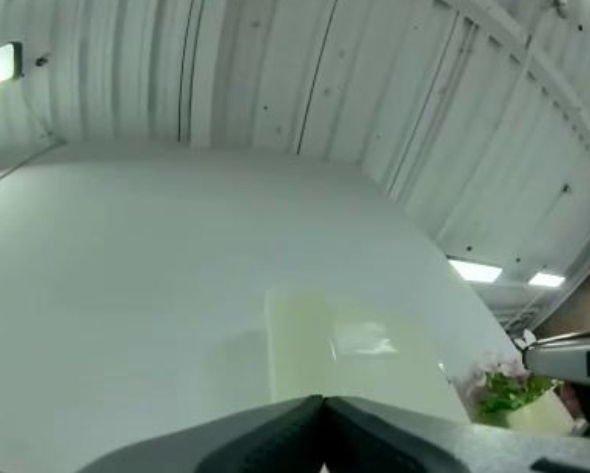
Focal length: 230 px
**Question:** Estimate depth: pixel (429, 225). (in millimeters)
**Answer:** 2046 millimeters

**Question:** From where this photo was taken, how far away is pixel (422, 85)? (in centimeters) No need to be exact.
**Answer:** 137 centimeters

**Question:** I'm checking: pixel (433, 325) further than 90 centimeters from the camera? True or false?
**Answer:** False

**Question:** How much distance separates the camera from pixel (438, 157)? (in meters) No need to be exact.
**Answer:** 1.67 meters

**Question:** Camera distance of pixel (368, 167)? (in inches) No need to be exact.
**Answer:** 66 inches

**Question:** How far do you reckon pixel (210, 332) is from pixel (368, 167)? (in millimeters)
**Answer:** 1621 millimeters

